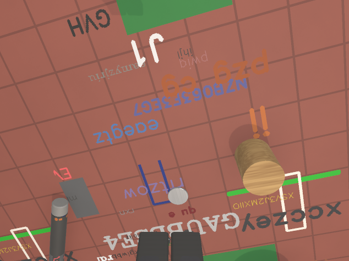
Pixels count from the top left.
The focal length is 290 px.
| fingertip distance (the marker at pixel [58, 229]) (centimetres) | 24 |
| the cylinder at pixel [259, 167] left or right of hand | right |
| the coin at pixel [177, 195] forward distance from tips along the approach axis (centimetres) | 16 |
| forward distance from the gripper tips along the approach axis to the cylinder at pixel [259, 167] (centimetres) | 12 |
